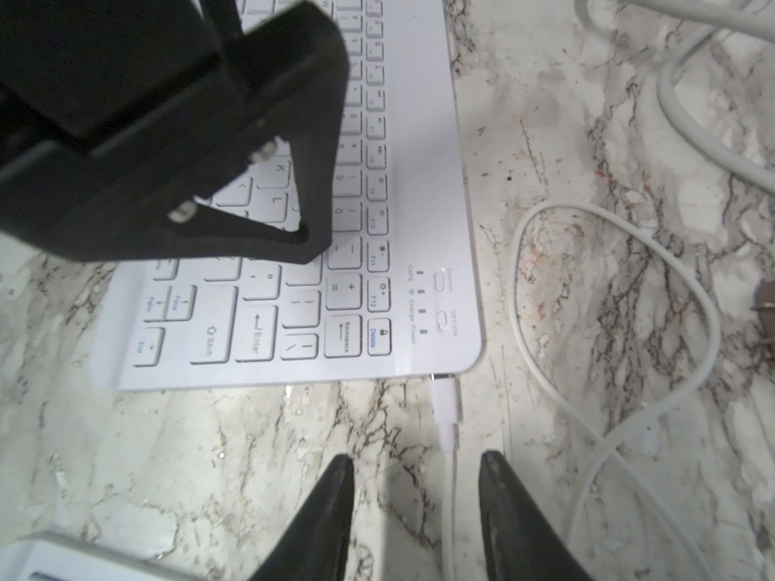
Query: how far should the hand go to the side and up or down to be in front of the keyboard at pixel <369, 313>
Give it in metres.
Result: Left by 0.017 metres and up by 0.018 metres.
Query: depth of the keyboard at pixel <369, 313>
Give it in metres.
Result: About 0.136 metres.
